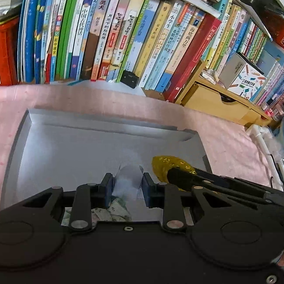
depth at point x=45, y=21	17 cm.
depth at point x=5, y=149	17 cm.
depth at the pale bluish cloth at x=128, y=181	13 cm.
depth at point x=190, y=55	30 cm.
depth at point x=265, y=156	44 cm.
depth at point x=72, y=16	20 cm.
